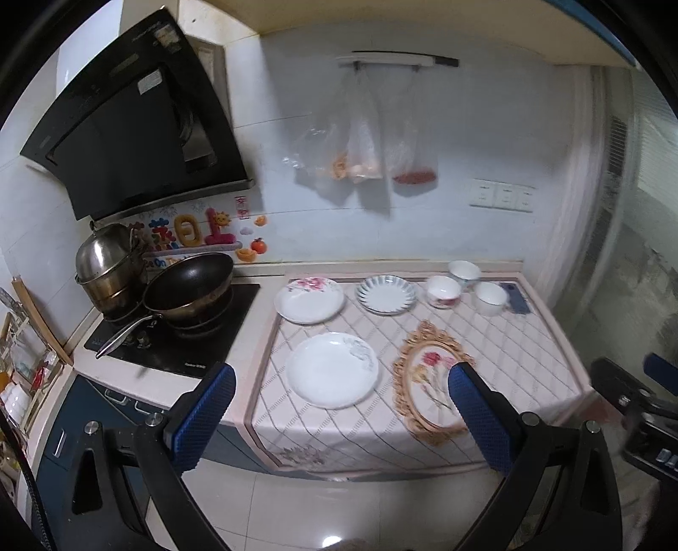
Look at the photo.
the pink-flower plate at (309, 300) to the plain white plate at (332, 370) dist:
27 centimetres
the blue-striped plate at (387, 293) to the white bowl at (490, 298) dist:
32 centimetres
the dark phone at (516, 298) to the cooktop at (178, 339) dist:
108 centimetres
the black wok at (189, 287) to the red-flower bowl at (443, 291) dist:
80 centimetres
